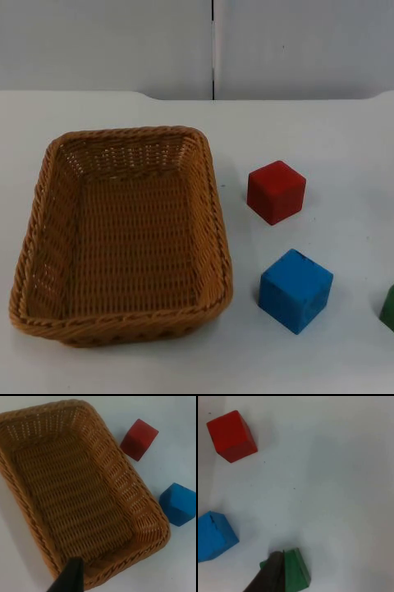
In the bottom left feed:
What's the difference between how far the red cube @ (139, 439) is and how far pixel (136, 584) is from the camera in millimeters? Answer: 76
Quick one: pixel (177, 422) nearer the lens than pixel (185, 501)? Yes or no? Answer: No.
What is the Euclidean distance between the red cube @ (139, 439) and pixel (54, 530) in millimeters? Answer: 227
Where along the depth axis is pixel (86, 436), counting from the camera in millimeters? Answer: 494
